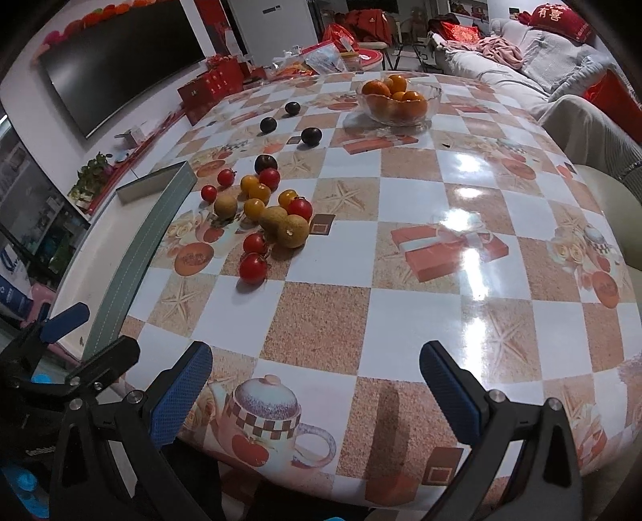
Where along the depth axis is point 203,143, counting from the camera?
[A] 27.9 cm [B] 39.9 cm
B
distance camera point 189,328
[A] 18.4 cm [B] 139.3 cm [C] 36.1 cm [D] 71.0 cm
A
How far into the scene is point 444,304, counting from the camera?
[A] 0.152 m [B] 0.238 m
A
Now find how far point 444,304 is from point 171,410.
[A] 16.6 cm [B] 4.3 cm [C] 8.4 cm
A
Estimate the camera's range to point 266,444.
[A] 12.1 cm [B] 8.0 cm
A
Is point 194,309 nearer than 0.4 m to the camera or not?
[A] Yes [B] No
A
